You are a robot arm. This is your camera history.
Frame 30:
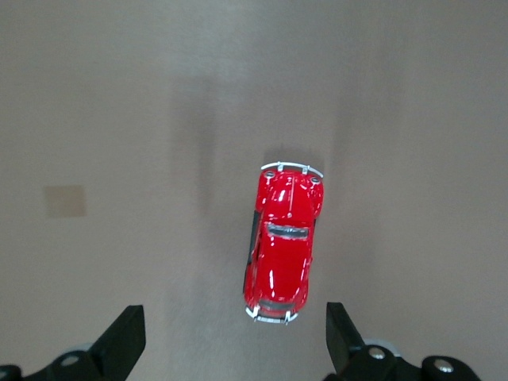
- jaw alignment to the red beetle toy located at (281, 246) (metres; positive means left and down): [-0.026, -0.026]
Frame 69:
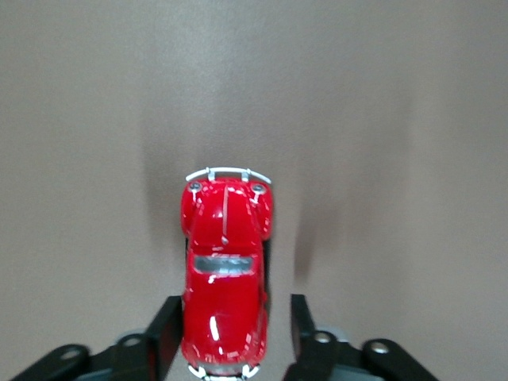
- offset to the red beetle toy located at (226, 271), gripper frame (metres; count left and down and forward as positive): [+0.002, -0.032, -0.029]
